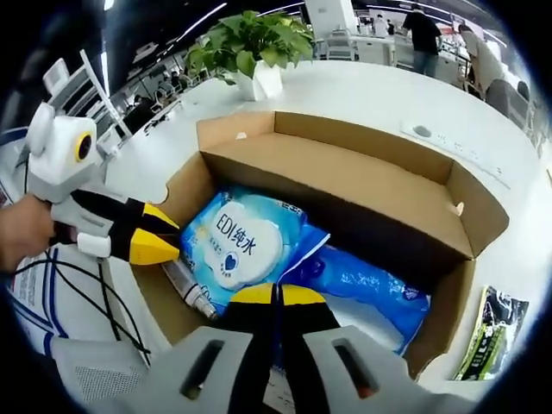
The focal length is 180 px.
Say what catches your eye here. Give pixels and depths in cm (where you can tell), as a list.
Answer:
- printed packet (487,341)
- tube (188,289): 16.5 cm

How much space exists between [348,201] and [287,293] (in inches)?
2.70

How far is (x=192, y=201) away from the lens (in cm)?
22.3

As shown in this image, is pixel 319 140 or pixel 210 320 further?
pixel 319 140

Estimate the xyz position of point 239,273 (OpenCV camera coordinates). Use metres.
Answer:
(-0.031, 0.058, 0.142)

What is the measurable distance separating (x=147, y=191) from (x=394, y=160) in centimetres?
52.6

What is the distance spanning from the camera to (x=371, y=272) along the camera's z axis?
4.49 inches

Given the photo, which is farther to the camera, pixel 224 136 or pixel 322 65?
pixel 322 65

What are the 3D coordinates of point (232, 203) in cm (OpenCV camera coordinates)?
(-4.8, 0.0, 19.3)

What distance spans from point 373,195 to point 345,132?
0.488ft

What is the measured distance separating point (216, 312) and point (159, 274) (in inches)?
3.38

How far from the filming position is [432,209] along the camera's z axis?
107mm

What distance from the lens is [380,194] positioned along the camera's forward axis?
121mm

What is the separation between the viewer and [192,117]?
2.013 ft

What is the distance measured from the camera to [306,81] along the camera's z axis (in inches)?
20.67

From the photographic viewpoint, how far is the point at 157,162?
1.528 ft

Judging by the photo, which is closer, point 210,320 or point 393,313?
point 393,313

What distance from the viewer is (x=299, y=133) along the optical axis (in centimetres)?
27.9
